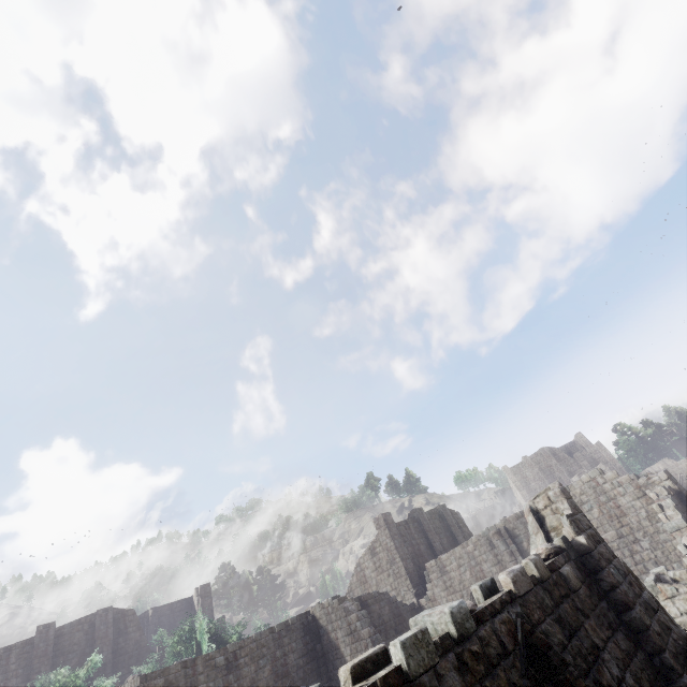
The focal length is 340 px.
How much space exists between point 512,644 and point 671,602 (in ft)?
32.4

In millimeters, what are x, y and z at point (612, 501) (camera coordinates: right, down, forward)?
(15253, 8981, 19484)

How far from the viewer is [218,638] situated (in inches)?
1160

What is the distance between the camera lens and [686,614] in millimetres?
10125

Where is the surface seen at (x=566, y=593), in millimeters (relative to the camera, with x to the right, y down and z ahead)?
(4291, 4808, 6617)

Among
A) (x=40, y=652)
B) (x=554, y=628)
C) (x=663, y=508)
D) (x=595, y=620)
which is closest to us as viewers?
(x=554, y=628)

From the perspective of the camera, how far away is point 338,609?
67.7 ft

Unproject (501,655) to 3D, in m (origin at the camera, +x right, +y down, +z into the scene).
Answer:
(2.18, 4.29, 4.72)

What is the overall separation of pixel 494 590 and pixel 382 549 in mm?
28437

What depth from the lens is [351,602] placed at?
20.4 metres

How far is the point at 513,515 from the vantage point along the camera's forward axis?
2305cm

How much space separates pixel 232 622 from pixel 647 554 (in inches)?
3130

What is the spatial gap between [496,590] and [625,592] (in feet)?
11.8

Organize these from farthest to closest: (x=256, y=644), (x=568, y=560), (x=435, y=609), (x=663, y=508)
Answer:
(x=256, y=644) → (x=663, y=508) → (x=568, y=560) → (x=435, y=609)

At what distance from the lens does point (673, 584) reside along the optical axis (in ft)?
34.4

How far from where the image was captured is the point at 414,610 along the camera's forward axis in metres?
26.8

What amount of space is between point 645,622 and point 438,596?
23.4 m

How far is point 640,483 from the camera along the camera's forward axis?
18.7m

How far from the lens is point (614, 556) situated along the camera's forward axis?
8266 mm

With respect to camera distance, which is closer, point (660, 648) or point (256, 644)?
point (660, 648)

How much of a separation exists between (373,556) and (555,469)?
61.6 meters

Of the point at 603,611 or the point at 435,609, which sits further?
the point at 603,611

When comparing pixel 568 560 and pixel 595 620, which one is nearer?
pixel 595 620
